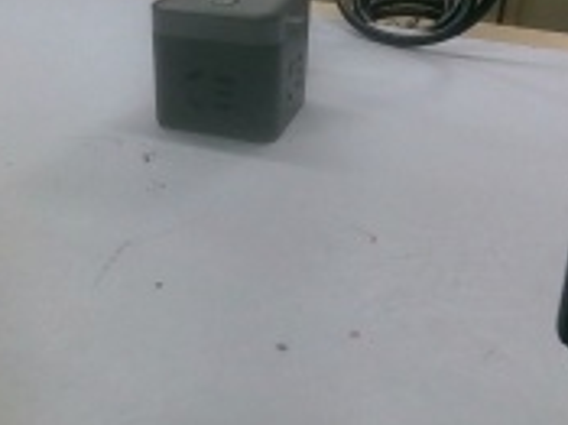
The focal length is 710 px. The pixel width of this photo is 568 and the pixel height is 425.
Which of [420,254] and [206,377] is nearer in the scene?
[206,377]

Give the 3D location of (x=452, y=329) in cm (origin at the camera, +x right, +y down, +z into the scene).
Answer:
(4.7, 3.3, 21.5)

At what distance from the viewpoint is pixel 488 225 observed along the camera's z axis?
26.1cm

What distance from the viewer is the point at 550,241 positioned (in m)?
0.254

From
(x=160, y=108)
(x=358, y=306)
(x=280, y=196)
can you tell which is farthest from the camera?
(x=160, y=108)

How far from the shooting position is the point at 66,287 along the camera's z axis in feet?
0.722

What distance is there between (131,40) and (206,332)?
10.44 inches

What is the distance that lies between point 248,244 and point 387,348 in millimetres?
62

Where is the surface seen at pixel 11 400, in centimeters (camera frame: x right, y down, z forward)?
(-7.2, 5.0, 18.0)

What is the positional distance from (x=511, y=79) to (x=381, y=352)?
227mm

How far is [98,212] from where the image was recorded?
0.843 feet

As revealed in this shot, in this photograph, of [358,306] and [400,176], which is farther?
[400,176]

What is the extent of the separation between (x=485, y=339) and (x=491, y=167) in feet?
0.346

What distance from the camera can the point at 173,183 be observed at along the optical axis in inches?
10.92

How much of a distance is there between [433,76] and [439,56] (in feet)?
0.105

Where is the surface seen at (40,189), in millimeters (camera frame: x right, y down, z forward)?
(-97, -9, 270)

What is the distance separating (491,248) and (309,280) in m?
0.065

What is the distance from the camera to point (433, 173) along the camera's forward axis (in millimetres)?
292

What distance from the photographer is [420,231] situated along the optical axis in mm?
256

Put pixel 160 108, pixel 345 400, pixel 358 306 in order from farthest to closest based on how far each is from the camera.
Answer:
pixel 160 108 > pixel 358 306 > pixel 345 400

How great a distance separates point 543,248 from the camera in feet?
0.824

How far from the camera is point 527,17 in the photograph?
4.868 ft

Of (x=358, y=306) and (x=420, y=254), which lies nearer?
(x=358, y=306)
